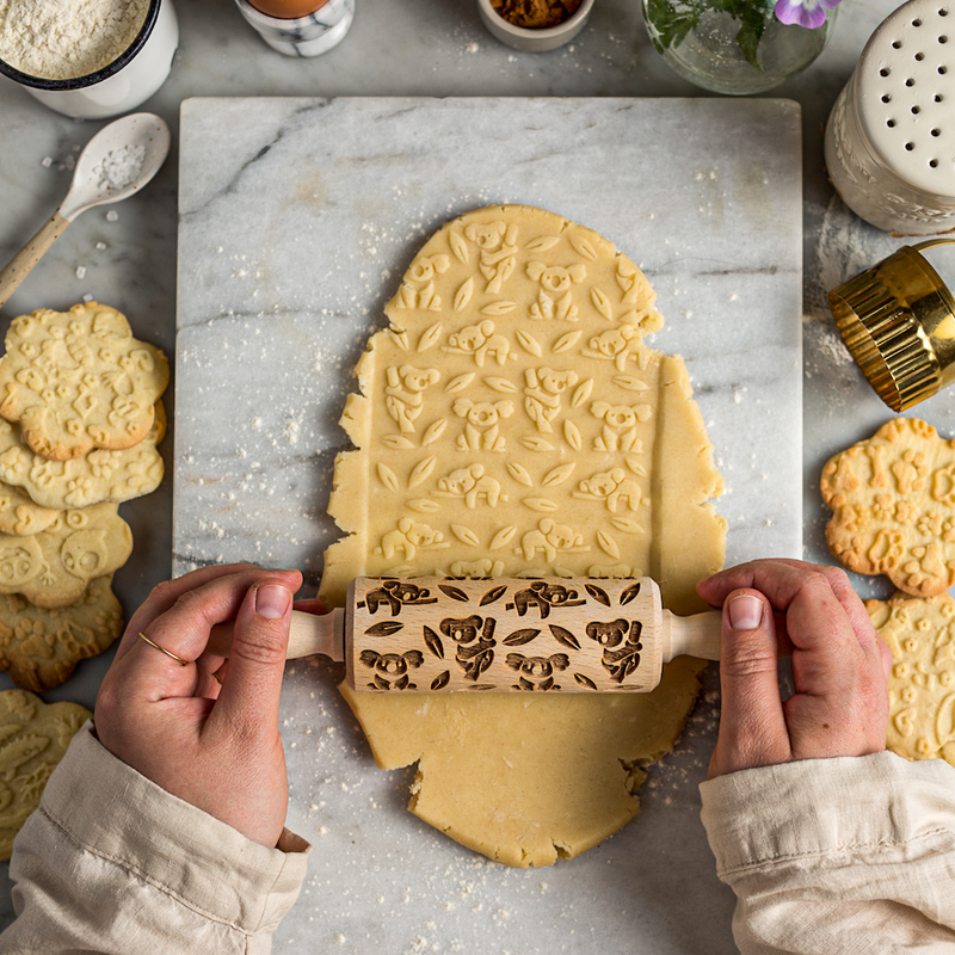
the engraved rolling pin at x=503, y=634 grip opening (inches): 2
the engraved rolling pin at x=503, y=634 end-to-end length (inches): 8
